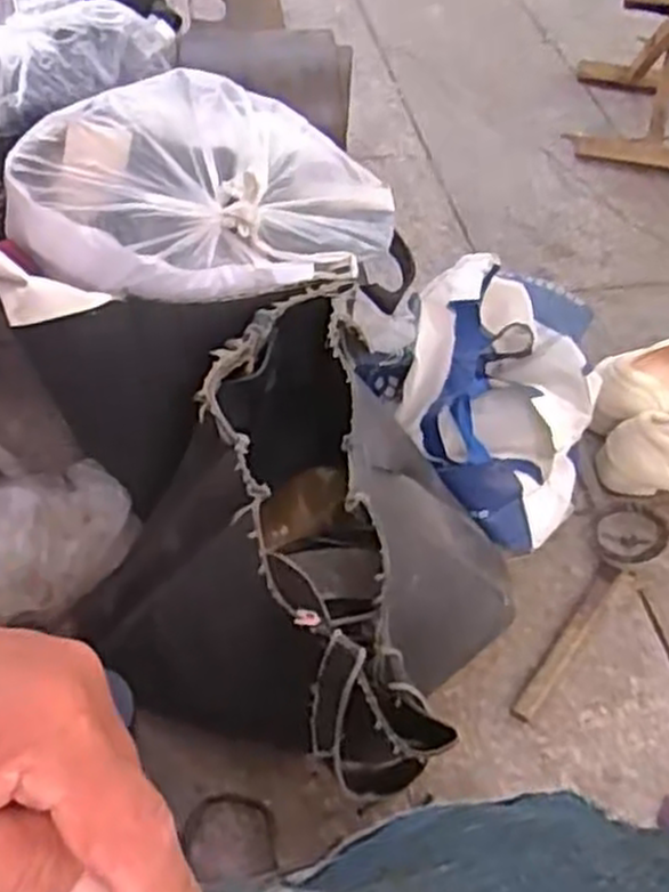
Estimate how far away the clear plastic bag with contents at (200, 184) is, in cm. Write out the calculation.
Edges: (6, 193), (392, 196)
Actual size ~ 32.0 cm
Apparent size = sqrt((392 - 6)**2 + (196 - 193)**2) = 386 px
Focal length ~ 890 px
Distance from the camera = focal length * actual size / apparent size = 890 * 32.0 / 386 = 73.8 cm
